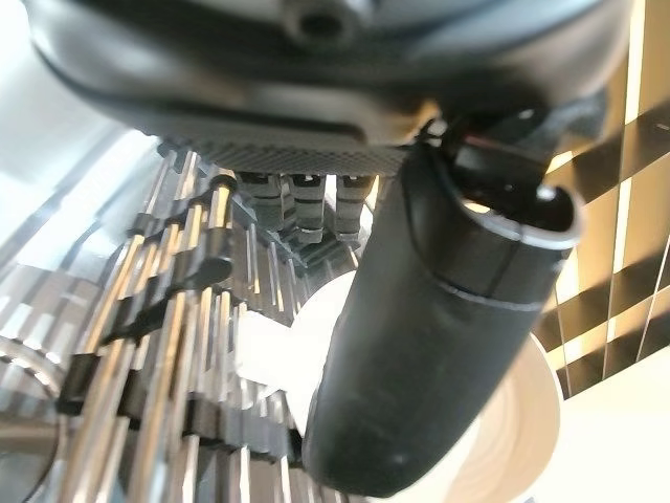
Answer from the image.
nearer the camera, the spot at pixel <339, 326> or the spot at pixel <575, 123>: The spot at pixel <575, 123>.
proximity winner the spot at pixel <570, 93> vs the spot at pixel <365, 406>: The spot at pixel <570, 93>.
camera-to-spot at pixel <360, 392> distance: 7 centimetres.
